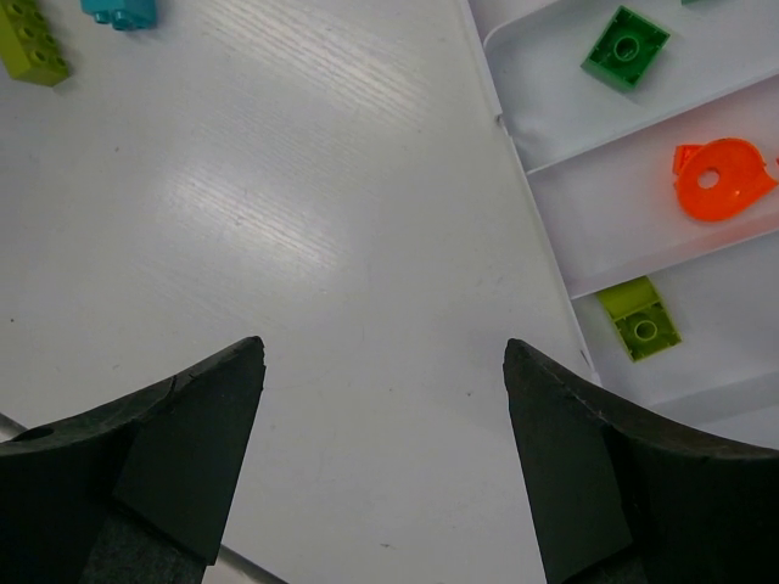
Give me the direct distance from the green brick seen at (x=634, y=304) to the yellow-green lego seen at (x=31, y=55). (Unit: mm)
=> Close to 428 mm.
I'm about to grab the green brick seen at (x=634, y=304). How wide is it? (Unit: mm)
=> Just about 31 mm.
How big is the green brick seen at (x=634, y=304) along its longest side? (Unit: mm)
=> My estimate is 47 mm.
